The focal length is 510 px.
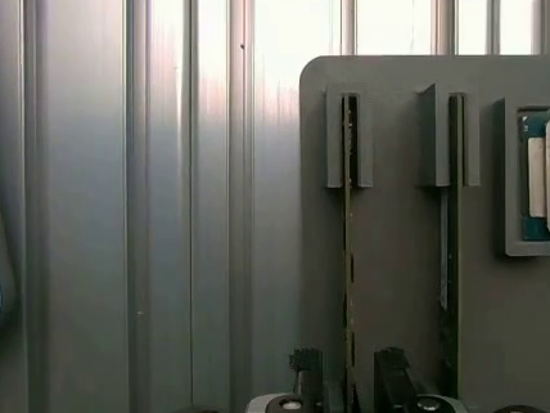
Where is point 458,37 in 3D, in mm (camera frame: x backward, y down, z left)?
(-192, -66, -72)

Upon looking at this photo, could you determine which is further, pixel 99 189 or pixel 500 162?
pixel 99 189

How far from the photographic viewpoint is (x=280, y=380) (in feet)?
0.656

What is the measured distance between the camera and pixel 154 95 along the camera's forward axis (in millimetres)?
200

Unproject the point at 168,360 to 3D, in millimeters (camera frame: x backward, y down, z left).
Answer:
(-203, 60, 41)

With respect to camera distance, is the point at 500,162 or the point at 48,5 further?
the point at 48,5

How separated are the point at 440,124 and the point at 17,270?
168 mm

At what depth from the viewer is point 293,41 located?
0.643ft

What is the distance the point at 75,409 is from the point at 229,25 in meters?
0.162

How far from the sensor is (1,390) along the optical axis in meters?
0.207

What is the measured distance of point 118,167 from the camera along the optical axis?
0.659 ft

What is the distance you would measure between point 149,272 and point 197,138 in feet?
0.182

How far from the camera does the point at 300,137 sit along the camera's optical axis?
196 millimetres

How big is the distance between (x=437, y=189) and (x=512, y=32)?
2.77 inches

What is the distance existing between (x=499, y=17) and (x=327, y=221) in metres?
0.106

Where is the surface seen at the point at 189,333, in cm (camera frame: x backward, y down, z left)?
(-20.2, 5.0, 3.3)

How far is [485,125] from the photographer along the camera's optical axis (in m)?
0.184

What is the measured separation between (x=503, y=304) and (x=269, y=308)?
0.296 ft

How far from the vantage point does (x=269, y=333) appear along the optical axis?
0.200m

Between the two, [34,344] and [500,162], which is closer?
[500,162]

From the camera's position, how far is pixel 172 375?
8.01 inches
